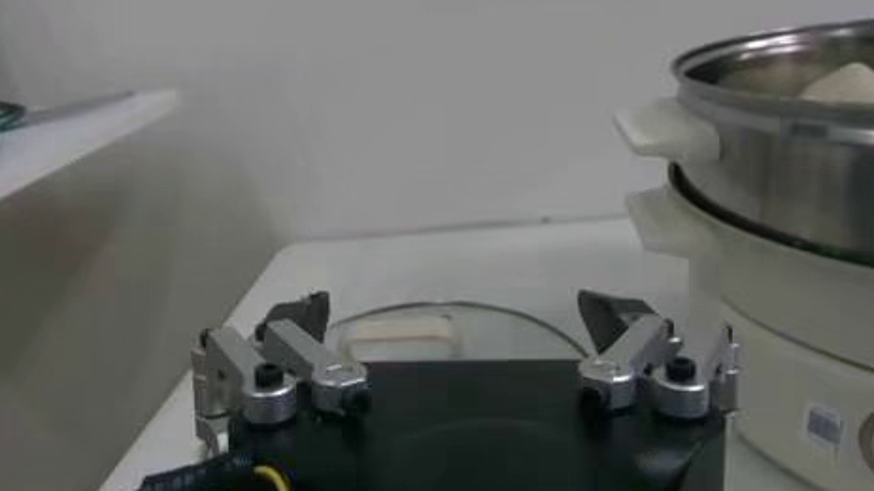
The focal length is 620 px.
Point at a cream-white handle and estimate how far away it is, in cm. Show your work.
Pixel: (667, 133)
Endpoints: (618, 130), (714, 130)
Apparent size = 714 − 618 = 96 px
Physical size ≈ 5.3 cm
Depth = focal length × physical size ÷ apparent size = 620 × 5.3 ÷ 96 = 34.2 cm
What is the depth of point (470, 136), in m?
0.714
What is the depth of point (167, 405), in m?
0.484
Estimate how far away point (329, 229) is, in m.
0.763
